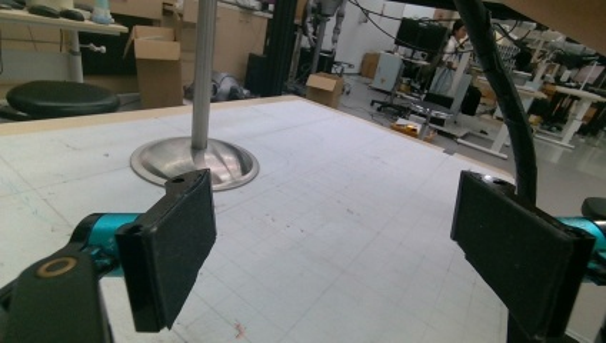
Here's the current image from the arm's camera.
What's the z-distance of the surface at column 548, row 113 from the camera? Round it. about 4.2 meters
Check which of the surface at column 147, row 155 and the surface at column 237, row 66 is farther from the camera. the surface at column 237, row 66
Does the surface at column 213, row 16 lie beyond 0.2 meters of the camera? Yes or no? yes
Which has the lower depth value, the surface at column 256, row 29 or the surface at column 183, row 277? the surface at column 183, row 277
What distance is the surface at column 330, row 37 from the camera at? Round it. about 4.2 meters
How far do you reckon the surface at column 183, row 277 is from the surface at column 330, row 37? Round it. about 4.6 meters
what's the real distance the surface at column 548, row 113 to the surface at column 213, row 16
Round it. about 5.3 meters
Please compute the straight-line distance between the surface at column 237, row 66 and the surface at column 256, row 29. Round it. about 0.5 meters
